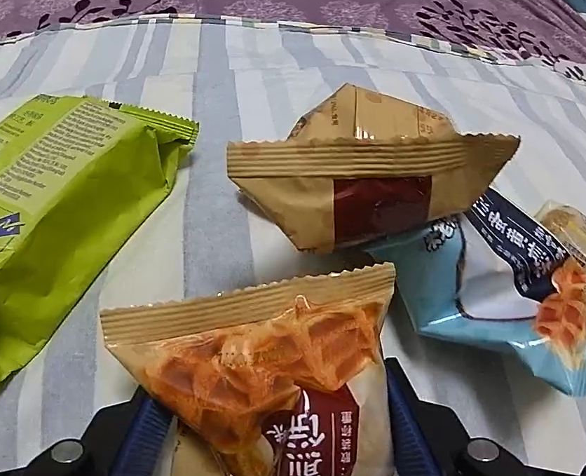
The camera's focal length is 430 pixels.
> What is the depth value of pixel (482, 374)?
5.5 inches
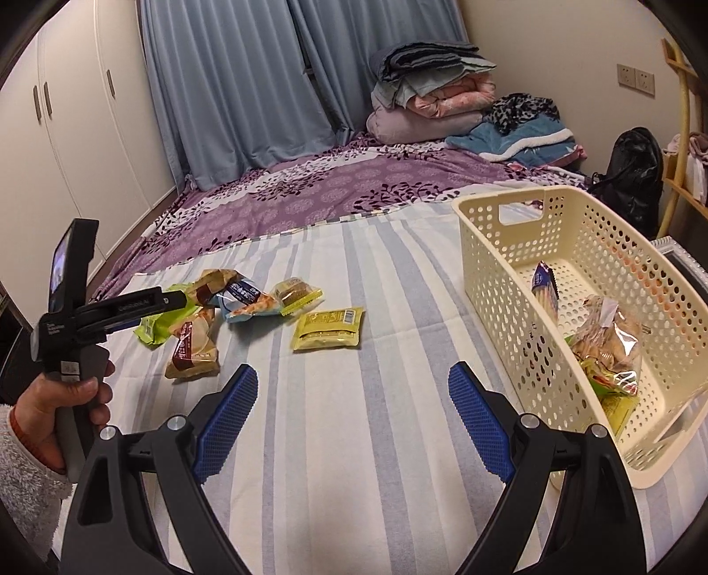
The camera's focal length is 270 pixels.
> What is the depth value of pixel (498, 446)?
2.6 inches
